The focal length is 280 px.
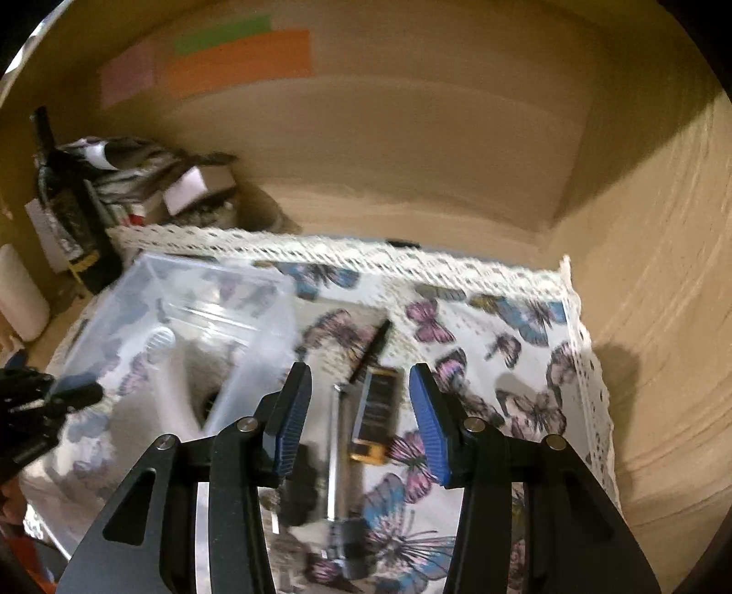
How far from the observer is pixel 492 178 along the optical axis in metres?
0.279

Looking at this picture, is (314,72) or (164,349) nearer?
(164,349)

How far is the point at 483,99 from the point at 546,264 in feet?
0.711

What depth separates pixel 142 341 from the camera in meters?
0.225

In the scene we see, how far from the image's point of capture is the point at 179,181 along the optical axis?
0.879ft

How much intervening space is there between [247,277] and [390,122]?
0.222 metres

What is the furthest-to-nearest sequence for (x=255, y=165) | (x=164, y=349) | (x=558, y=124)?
(x=255, y=165) → (x=558, y=124) → (x=164, y=349)

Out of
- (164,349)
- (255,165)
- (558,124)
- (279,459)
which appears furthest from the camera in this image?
(255,165)

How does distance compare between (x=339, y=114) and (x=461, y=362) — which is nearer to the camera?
(x=461, y=362)

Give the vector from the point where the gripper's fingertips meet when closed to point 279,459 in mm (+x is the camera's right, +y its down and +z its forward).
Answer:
(-22, 6, -63)

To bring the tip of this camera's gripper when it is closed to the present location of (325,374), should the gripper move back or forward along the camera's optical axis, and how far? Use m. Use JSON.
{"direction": "forward", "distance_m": 0.091}

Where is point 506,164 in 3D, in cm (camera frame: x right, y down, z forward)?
(16.9, -15.9, 26.2)

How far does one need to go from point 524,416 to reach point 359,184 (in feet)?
0.998

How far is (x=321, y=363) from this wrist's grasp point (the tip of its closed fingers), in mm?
104

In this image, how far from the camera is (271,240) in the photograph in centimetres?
29.6

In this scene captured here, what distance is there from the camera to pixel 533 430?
7.19 inches

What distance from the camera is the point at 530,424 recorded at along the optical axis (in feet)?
0.611

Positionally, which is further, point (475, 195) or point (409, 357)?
point (475, 195)

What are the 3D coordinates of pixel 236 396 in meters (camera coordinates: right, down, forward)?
(-0.067, 0.051, 0.139)

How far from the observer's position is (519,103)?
206 mm

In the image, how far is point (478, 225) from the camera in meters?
0.329

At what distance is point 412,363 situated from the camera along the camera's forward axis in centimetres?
23.1

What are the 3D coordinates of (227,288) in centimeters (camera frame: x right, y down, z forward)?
(-10.9, -1.3, 21.9)

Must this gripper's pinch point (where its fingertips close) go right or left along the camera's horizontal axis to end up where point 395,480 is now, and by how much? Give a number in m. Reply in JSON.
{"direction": "right", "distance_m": 0.024}

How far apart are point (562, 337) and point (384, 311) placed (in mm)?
190

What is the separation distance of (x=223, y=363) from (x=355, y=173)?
25.3cm

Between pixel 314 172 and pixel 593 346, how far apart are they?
361 millimetres
